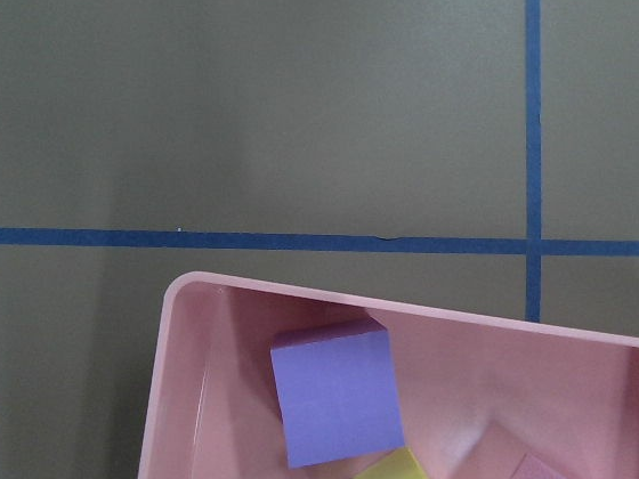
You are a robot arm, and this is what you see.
(1) I need to know which of the purple block at column 337, row 392 and pixel column 146, row 235 is farther from the camera.
Solution: pixel column 146, row 235
(2) Which is closest to the camera between pixel column 409, row 476 and pixel column 611, row 71?
Solution: pixel column 409, row 476
(3) How far does the camera sit from pixel column 601, row 433? No need to be exact.
Solution: about 34cm
(4) Find the distance between pixel column 409, row 476 and the purple block at column 337, row 392. No need to be exact.
Solution: about 7cm
(5) Depth reading at pixel column 547, row 281? No need to be exact.
Solution: about 34cm
